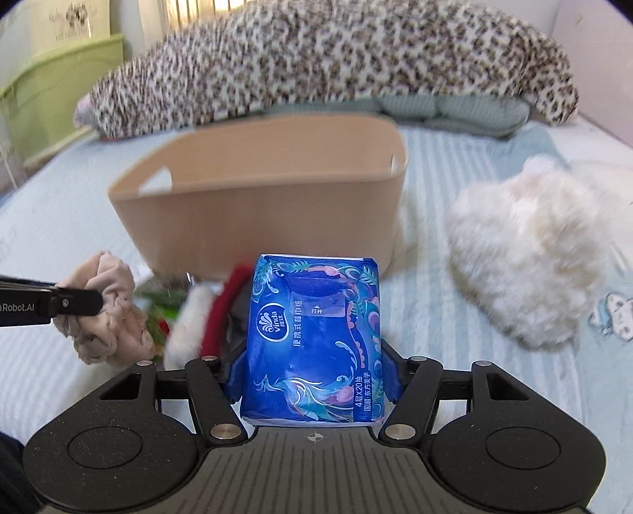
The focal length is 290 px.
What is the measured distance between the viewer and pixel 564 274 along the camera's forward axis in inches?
6.36

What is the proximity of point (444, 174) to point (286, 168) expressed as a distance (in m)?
0.254

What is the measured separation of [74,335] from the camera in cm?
16.3

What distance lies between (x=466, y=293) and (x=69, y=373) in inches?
16.12

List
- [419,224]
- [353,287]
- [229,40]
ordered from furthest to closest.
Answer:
1. [229,40]
2. [419,224]
3. [353,287]

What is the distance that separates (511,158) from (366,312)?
1.930 feet

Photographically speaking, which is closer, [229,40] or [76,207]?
[76,207]

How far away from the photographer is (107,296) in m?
0.183

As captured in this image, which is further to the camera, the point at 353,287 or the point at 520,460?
the point at 353,287

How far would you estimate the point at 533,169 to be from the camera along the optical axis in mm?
228

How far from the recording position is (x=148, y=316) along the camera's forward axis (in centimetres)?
23.6

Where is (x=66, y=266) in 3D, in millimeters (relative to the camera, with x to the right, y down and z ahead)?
(-375, -18, 331)

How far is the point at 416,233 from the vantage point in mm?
326

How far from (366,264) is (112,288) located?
0.602 ft

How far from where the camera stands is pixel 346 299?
0.131m

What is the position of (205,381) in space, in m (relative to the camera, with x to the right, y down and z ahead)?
(-0.032, 0.031, 0.079)

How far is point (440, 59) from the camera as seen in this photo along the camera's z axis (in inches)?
18.16

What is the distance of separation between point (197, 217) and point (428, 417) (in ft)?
0.729

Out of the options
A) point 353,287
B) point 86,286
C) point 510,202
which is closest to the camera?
point 353,287

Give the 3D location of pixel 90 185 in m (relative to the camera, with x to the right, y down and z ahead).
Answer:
(-0.528, -0.219, 0.526)

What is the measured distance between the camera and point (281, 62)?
1.762 ft

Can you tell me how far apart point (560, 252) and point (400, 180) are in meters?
0.135

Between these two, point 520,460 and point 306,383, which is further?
point 306,383
